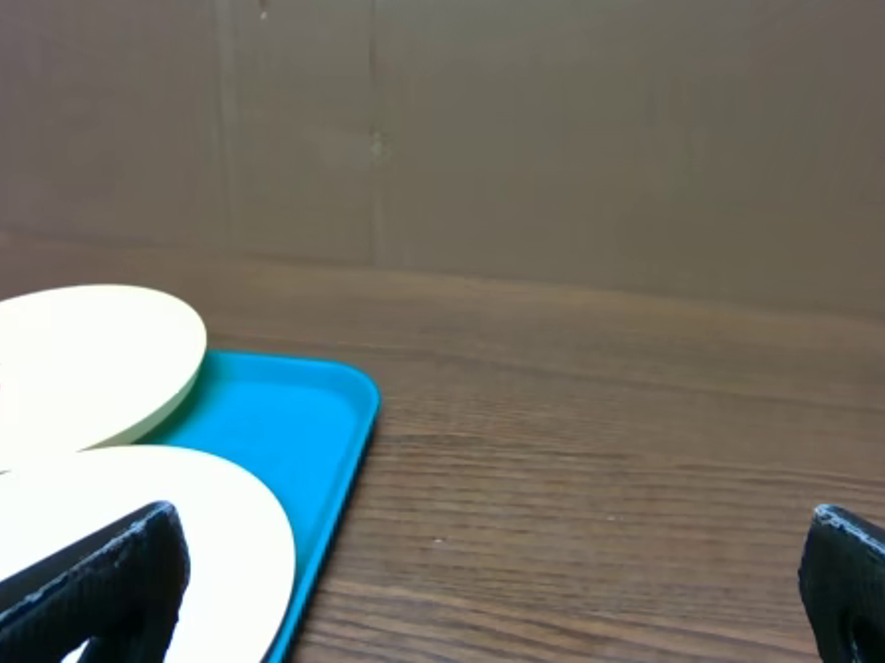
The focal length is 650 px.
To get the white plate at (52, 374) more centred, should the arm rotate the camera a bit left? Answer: yes
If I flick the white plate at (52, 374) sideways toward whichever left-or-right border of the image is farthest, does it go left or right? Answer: right
